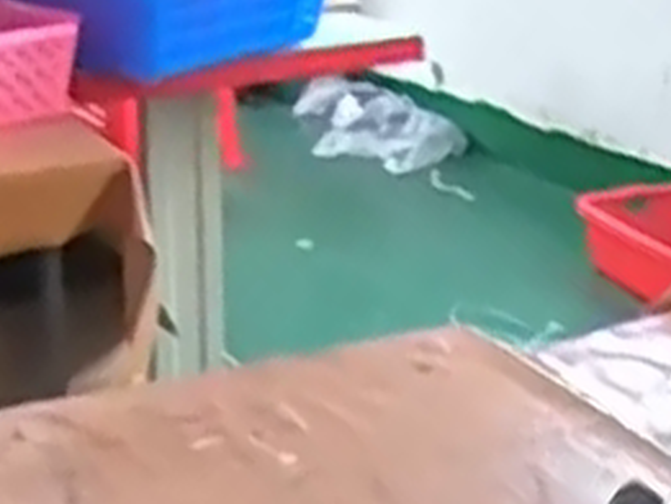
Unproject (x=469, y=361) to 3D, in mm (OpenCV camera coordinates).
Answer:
(96, 78, 1089)

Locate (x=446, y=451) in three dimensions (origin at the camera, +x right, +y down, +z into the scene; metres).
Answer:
(0.070, 0.127, 0.966)

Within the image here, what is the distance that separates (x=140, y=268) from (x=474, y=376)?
2.077ft

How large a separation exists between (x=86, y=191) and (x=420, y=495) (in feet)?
2.316

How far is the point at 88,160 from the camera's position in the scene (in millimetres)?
1505

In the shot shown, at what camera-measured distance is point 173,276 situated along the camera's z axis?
2001 mm

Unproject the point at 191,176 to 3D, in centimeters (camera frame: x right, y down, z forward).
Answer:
(-18.9, -10.0, 194.6)

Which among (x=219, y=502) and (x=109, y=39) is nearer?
(x=219, y=502)

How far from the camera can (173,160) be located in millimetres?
1924

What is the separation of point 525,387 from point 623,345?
121 millimetres

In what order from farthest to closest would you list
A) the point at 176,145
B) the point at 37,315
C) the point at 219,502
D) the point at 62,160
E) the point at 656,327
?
the point at 176,145 > the point at 37,315 > the point at 62,160 > the point at 656,327 > the point at 219,502

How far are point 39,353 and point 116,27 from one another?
39.4cm

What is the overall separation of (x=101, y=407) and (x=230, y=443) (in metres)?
0.132

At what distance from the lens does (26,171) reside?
153.0cm

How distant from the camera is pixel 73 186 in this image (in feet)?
4.929

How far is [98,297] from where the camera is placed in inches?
64.46

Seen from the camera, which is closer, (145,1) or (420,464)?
(420,464)

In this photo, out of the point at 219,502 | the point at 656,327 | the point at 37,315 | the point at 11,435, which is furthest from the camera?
the point at 37,315

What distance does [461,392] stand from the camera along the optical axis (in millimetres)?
1043

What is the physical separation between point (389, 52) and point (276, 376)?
2.828 ft

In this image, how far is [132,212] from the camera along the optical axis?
5.133 ft

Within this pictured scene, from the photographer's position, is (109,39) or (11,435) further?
(109,39)

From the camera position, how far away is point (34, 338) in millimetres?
1728
